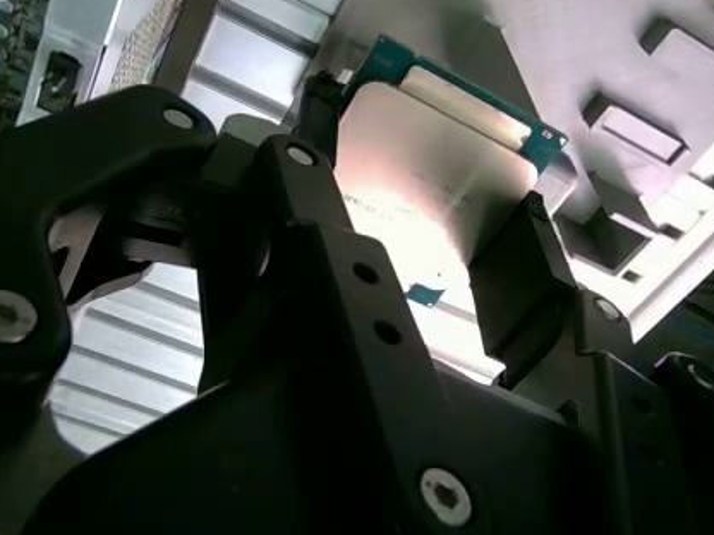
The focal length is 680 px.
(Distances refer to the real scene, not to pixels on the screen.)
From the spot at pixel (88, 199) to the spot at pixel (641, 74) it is 332 millimeters.
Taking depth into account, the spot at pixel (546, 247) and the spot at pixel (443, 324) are 339 millimeters apart.
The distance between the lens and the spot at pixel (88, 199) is 87 millimeters.
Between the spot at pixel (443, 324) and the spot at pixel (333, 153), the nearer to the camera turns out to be the spot at pixel (333, 153).
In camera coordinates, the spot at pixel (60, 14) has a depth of 170 millimeters.
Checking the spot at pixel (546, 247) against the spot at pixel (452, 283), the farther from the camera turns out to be the spot at pixel (452, 283).
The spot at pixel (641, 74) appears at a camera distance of 348 millimeters.
